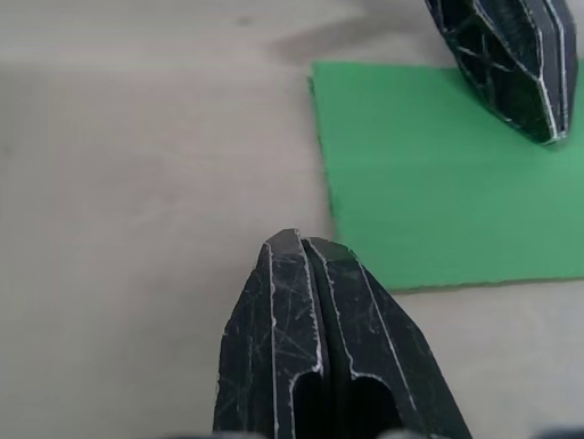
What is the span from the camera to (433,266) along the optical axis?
0.11 meters

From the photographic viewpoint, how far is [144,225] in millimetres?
117

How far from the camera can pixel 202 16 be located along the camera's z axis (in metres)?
0.17

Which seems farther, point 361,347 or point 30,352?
point 30,352

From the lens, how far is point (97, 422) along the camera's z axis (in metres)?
0.09

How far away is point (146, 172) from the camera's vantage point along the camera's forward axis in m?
0.13

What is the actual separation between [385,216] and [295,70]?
0.07 metres

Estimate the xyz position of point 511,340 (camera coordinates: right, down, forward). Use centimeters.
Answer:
(5.0, 2.7, 10.4)

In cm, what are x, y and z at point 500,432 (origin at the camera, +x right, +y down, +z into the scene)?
(4.3, 4.4, 9.5)

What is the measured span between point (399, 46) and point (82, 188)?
119 mm

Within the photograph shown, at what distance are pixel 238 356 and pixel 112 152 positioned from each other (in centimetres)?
8.9

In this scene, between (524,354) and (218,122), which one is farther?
(218,122)

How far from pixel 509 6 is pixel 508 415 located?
10.1cm

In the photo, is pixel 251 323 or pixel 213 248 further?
pixel 213 248

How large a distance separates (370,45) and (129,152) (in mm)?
94

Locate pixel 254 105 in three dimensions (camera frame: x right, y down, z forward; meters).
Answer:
(-0.012, -0.037, 0.142)

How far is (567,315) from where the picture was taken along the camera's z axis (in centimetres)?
10.7

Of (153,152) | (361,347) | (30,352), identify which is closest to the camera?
(361,347)

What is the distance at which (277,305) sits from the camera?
0.223 ft

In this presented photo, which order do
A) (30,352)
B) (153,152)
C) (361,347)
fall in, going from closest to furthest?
(361,347) → (30,352) → (153,152)

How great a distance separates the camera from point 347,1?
0.17m

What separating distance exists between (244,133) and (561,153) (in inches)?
3.70

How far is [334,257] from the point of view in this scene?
8.1 centimetres
